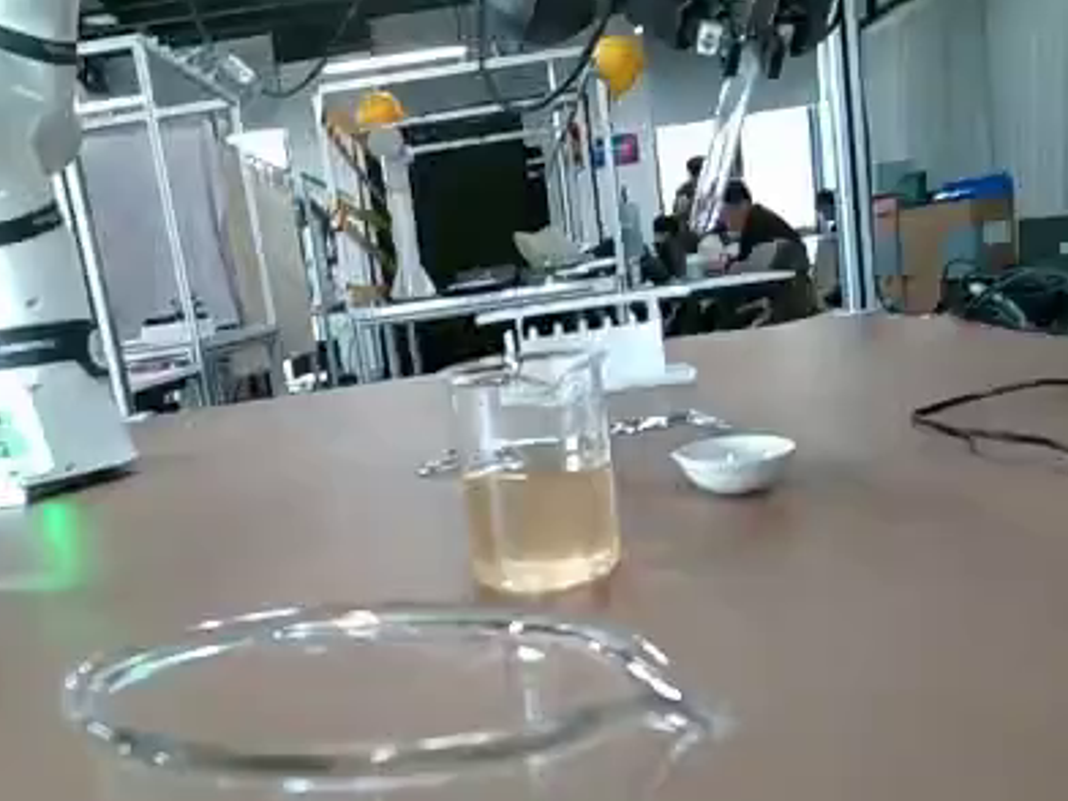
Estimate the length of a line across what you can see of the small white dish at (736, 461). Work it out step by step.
True span ≈ 5.8 cm
Edge pixels: (679, 464), (786, 464)
Apparent span = 786 - 679 = 107 px
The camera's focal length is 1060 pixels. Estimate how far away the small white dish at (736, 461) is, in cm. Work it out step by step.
Depth = focal length * true span / apparent span = 1060 * 5.8 / 107 = 57.5 cm
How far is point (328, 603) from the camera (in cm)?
50.6
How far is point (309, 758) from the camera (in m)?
0.111
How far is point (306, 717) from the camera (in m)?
0.154
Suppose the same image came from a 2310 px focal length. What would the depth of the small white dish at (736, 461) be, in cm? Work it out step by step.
Depth = focal length * true span / apparent span = 2310 * 5.8 / 107 = 125.2 cm
